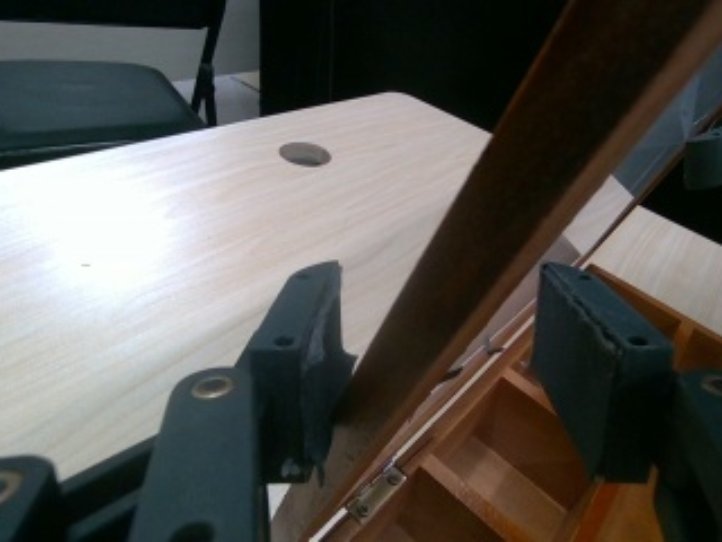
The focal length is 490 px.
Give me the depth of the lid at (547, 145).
0.046 m.
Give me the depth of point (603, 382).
0.067 m.
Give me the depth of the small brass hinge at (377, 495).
0.172 m.
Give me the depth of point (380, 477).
0.178 m.
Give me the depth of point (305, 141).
0.498 m.
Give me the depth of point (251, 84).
2.031 m.
